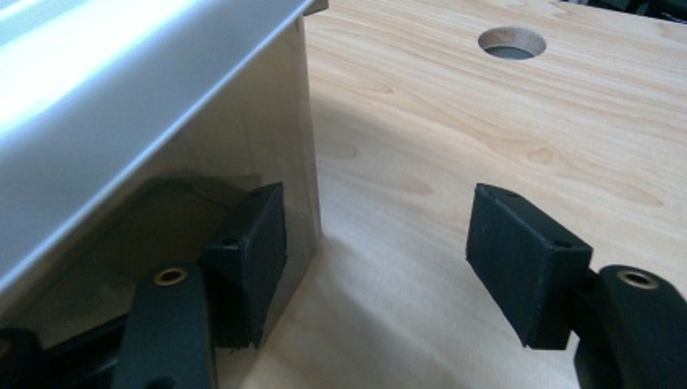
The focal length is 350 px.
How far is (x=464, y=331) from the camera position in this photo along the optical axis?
0.474 feet

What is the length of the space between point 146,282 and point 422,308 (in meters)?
0.117

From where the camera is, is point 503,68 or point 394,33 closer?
point 503,68

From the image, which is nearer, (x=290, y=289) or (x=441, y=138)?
(x=290, y=289)

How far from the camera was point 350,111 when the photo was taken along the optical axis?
240mm

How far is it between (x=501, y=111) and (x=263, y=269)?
20.1cm

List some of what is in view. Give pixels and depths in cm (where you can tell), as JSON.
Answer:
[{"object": "box wall", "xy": [235, 153]}, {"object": "tabletop", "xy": [511, 42], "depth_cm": 28.7}]

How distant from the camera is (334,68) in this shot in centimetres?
27.4

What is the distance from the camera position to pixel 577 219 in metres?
0.172

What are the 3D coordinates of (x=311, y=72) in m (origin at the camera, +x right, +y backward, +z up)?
(-0.024, -0.274, 0.096)

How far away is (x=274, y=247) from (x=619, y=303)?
0.072 meters

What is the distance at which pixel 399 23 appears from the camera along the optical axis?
0.308 meters

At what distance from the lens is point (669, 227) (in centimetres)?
16.4

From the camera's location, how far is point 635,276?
0.067 m

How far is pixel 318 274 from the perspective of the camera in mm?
167

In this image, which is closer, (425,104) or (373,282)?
(373,282)

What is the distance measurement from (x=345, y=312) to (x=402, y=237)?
47 millimetres

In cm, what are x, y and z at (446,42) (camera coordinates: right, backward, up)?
(8.4, -28.1, 12.2)
